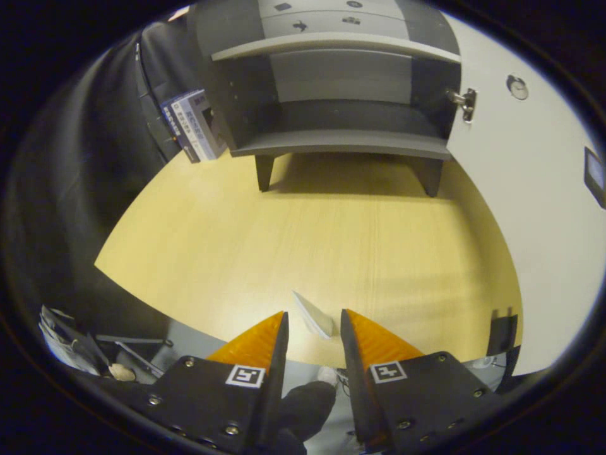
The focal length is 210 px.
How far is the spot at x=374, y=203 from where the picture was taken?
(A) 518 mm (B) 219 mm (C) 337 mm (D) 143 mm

(C)

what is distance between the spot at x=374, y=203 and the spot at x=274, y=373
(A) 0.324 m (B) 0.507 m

(A)

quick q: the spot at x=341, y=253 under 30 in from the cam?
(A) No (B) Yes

(B)

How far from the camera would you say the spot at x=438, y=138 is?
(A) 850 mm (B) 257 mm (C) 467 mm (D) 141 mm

(B)

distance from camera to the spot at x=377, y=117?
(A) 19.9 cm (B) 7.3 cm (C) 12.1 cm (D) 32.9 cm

(D)

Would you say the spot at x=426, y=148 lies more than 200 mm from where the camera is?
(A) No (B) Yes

(B)

